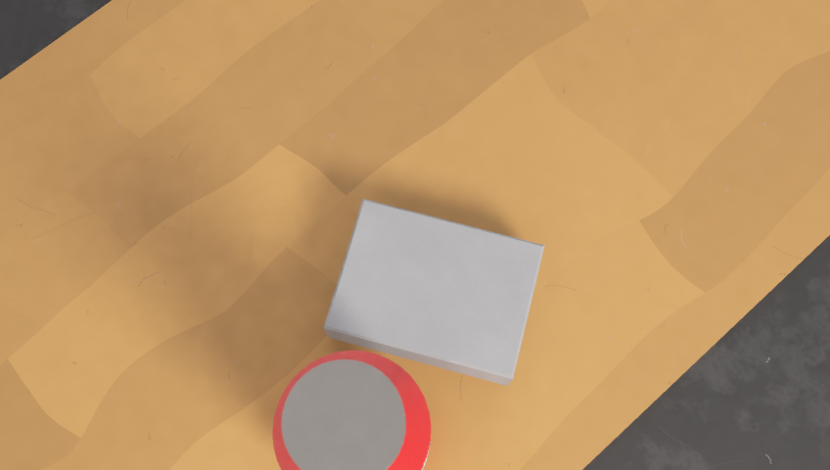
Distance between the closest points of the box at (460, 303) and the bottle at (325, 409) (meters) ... 0.01 m
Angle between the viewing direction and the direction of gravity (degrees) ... 17°
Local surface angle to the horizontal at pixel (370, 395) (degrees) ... 0°
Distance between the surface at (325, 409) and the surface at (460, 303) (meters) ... 0.09 m
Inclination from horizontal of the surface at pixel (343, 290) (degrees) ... 1°
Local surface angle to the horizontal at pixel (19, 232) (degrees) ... 0°
